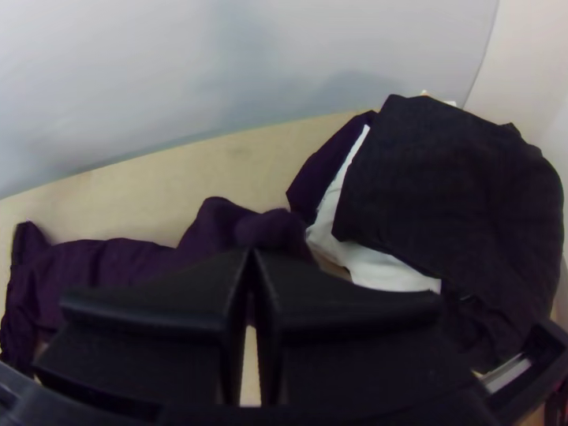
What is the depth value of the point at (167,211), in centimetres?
36.4 cm
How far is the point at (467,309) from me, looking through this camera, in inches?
6.2 in
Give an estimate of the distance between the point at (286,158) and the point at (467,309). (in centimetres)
30.7 cm
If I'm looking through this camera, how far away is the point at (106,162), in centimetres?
45.2 cm
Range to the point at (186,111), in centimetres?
41.3 cm
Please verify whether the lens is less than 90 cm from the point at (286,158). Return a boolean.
true
